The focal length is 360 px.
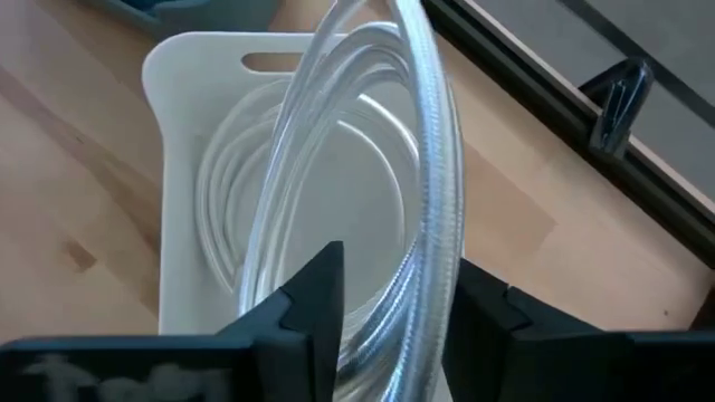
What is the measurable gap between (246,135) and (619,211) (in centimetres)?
26.4

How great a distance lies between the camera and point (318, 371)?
0.06 m

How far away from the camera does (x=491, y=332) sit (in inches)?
2.68

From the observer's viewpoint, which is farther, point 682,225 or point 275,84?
point 682,225

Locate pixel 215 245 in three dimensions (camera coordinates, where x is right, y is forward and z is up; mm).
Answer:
(-78, 200, -25)

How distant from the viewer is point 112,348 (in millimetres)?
34

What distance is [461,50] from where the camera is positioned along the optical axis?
0.892 ft

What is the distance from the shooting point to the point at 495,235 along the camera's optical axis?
0.25 meters

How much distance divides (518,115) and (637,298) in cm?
15.4

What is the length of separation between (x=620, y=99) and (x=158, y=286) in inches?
12.88

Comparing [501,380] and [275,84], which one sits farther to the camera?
[275,84]

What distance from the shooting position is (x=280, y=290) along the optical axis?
0.07m

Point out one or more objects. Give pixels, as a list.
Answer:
- white HDMI cable coil (440, 191)

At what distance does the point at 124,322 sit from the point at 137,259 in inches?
1.47

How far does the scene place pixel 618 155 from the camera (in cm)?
24.6

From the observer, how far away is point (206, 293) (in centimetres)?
19.8

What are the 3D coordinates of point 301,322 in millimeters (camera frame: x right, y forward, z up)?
(-9, 61, -21)

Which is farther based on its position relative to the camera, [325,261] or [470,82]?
[470,82]
